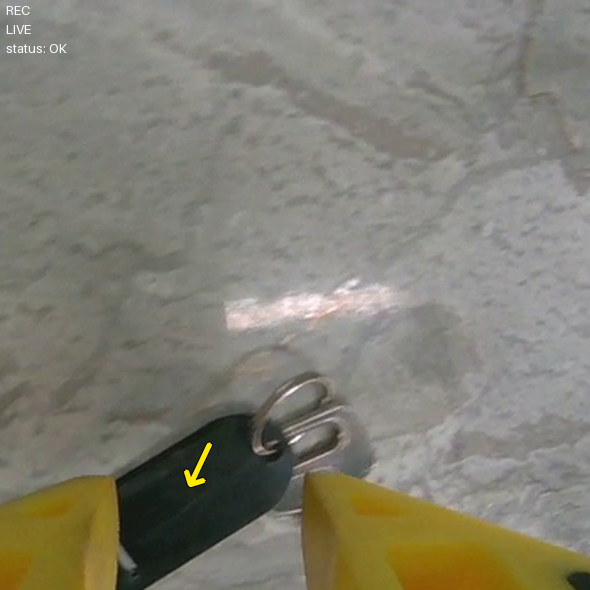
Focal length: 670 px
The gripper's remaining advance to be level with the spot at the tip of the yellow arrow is 0.019 m.
